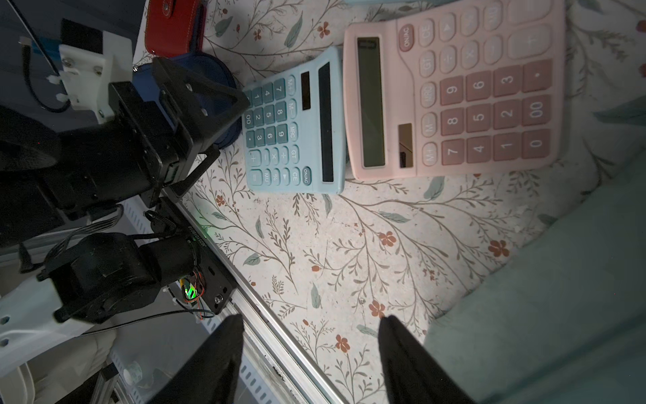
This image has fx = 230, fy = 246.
### From the camera's view, which way should the blue calculator at x=294, y=121 not be slid if it is meant to get closer to the pink calculator at x=454, y=94 sideways: left or right?
[1] left [2] right
1

### The arm sets a ruler down so it separates the pink calculator at x=454, y=94 from the blue calculator at x=294, y=121. Which side of the ruler is the blue calculator at x=294, y=121 on in the image, left or right?
[1] left [2] right
1

